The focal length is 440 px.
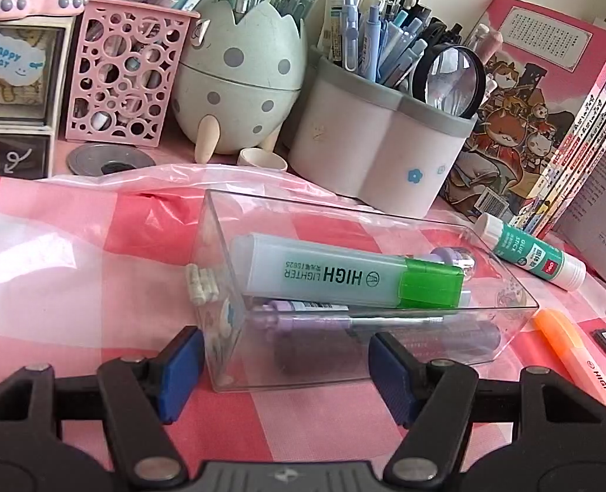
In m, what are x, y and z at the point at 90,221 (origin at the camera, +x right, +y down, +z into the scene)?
(-0.097, -0.011, 0.183)

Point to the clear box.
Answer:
[224, 253]

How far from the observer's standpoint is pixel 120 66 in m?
0.249

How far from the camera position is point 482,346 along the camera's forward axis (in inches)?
8.34

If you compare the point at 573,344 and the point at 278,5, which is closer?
the point at 573,344

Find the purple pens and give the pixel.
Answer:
[312,315]

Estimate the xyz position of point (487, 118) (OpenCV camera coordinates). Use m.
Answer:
(0.182, -0.125, 0.392)

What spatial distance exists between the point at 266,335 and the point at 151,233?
0.091 meters

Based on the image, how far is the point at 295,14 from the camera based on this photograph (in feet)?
0.902

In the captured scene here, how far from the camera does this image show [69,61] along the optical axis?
23.3 centimetres

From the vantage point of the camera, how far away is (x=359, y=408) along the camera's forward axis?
0.562ft

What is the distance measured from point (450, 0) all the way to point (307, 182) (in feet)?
0.882

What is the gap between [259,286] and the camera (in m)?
0.170

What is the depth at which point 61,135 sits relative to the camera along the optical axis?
0.264 m

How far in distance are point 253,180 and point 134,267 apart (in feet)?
0.366

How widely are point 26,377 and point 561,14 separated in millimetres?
478

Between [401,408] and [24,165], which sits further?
[24,165]

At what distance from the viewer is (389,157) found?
304 mm

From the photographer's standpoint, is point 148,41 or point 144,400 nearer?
point 144,400
